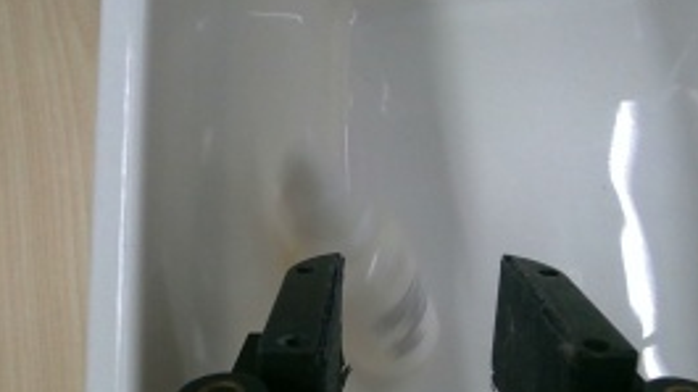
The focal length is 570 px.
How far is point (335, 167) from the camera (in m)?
0.203
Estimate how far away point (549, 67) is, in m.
0.201
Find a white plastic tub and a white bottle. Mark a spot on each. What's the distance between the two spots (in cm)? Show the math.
White plastic tub: at (617, 109), depth ≈ 19.6 cm
White bottle: at (330, 224), depth ≈ 19.9 cm
Difference across the image ≈ 10.6 cm
Depth difference = 19.9 - 19.6 = 0.3 cm
Distance = √(difference across the image² + depth difference²) = √(10.6² + 0.3²) = 10.6 cm
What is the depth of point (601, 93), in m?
0.197
